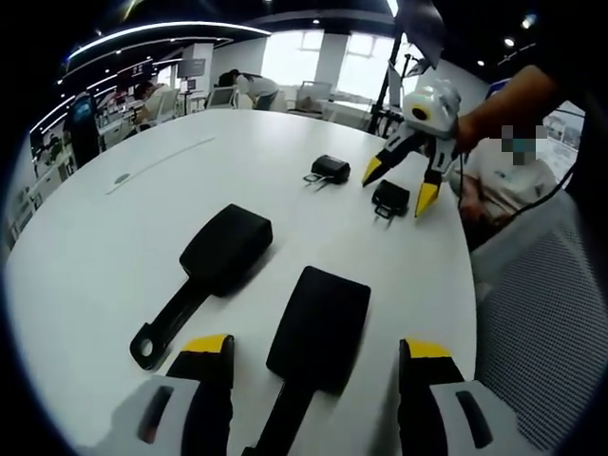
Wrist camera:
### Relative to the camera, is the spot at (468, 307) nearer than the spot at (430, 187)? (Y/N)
Y.

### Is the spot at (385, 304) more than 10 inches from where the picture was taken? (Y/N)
N.

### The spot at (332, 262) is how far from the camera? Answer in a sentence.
Relative to the camera, the spot at (332, 262) sits at a depth of 7.5 inches.

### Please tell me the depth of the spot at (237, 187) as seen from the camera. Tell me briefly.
The depth at the spot at (237, 187) is 10.3 inches.

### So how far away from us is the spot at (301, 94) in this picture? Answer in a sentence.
The distance between the lens and the spot at (301, 94) is 98.7 inches.

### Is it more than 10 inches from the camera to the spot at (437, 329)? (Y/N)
N.

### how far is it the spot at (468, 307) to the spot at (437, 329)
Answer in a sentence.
As the crow flies, the spot at (468, 307) to the spot at (437, 329) is 2.5 inches.

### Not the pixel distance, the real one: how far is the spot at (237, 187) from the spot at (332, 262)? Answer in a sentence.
The spot at (237, 187) and the spot at (332, 262) are 6.8 inches apart.

